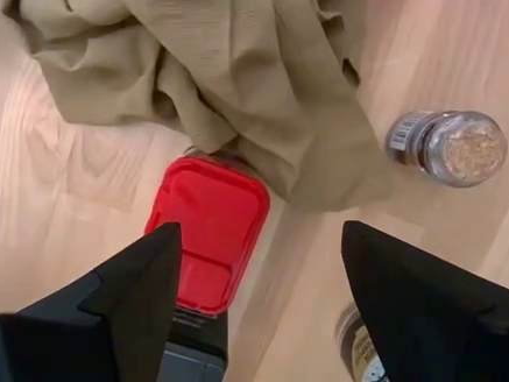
I need to line up with the beige cloth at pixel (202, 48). How far sideways? Reply in plain English. Answer: 1.8 cm to the left to line up with the beige cloth.
Estimate how much forward motion is left before the fingertips draw level with the beige cloth. Tell me briefly. Answer: 6.0 cm along the approach axis.
To aim straight at the beige cloth, how far up or down in the end effector's frame should the gripper travel? Answer in a sentence. Answer: Move 5.2 cm up.
